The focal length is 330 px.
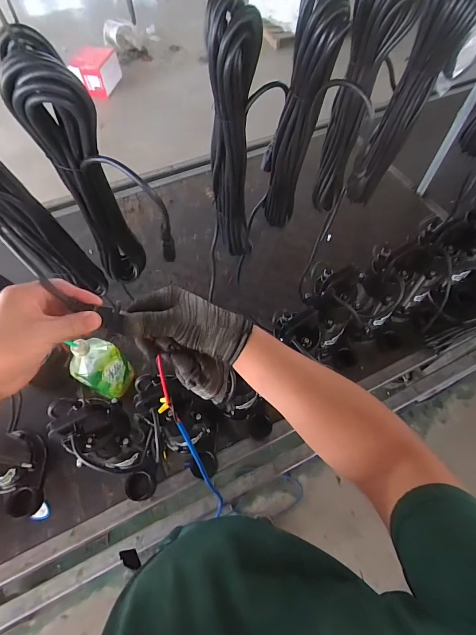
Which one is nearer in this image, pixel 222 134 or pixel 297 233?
pixel 222 134

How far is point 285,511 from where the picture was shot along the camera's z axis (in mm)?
1446

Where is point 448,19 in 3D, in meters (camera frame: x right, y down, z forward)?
(0.273, -0.387, 0.412)

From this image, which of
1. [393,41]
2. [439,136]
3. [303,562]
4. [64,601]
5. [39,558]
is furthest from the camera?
[64,601]

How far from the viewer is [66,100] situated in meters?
0.294

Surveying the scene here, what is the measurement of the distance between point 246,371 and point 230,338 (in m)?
0.053

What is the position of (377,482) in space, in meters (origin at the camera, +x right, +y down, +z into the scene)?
(0.152, 0.180, 0.355)

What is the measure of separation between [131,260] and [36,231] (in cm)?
16.6

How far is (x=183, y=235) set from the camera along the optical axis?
3.606ft

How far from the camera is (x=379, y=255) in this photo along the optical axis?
67.5cm

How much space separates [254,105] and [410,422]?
1.564m

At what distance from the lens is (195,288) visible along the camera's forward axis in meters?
0.990

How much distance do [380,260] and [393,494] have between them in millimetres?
463

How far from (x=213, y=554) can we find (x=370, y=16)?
0.657m

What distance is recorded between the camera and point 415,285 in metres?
0.773

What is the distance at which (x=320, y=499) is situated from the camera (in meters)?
1.378

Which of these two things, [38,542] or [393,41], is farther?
[38,542]

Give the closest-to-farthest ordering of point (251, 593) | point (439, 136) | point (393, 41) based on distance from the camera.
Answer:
point (251, 593) < point (393, 41) < point (439, 136)

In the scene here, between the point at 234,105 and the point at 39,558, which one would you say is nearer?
the point at 234,105

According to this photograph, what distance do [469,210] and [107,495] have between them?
1.055 meters

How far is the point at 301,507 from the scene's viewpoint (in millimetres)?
1426

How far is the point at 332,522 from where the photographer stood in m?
1.343

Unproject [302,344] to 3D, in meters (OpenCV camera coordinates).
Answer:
(0.118, 0.049, 0.594)
